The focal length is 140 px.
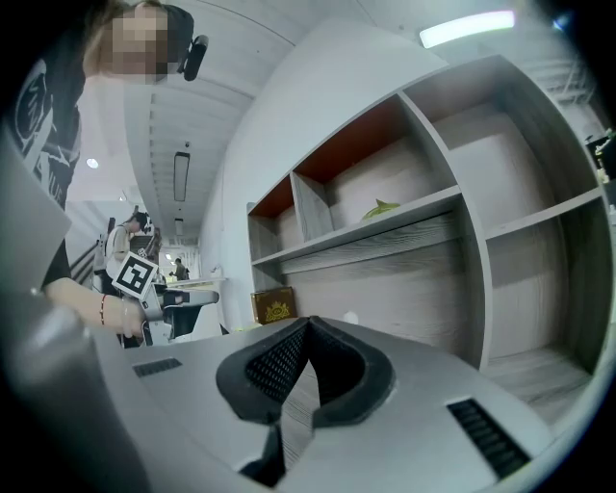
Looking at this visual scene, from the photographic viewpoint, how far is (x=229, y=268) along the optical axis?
1.246 meters

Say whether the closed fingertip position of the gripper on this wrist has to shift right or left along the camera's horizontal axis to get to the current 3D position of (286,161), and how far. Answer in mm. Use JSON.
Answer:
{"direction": "left", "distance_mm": 102}

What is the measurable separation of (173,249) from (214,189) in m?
3.062

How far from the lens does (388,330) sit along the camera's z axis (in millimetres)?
315

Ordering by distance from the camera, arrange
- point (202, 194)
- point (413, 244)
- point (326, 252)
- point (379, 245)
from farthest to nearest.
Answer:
1. point (202, 194)
2. point (326, 252)
3. point (379, 245)
4. point (413, 244)

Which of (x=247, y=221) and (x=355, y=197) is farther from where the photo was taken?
(x=247, y=221)

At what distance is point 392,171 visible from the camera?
1.006 feet

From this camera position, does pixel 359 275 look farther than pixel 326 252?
No

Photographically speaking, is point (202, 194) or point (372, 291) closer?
point (372, 291)

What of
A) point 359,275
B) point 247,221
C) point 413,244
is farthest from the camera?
point 247,221

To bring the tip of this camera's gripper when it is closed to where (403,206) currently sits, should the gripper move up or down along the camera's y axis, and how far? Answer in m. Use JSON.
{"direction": "up", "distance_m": 0.112}

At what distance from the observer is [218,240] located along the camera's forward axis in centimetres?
164.3

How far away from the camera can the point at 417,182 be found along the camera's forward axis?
26.8cm

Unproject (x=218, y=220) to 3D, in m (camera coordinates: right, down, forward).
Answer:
(-1.123, -0.328, 1.615)

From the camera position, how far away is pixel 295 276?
56.3 centimetres

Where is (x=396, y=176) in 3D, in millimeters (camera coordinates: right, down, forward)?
(207, -171, 301)

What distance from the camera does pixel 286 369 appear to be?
7.5 centimetres

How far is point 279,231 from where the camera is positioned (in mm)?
639

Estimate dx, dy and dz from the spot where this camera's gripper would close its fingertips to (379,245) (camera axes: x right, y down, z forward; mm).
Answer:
(171, -59, 217)

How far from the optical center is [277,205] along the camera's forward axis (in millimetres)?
551

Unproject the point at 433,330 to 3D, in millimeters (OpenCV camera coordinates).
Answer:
(275, 185, 239)

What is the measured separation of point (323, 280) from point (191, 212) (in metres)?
3.962

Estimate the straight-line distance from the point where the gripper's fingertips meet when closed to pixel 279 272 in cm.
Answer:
52.5

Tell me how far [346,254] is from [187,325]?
40.1 centimetres

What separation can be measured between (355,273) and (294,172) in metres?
0.322

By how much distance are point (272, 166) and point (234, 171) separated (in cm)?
81.0

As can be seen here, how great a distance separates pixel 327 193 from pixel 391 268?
292mm
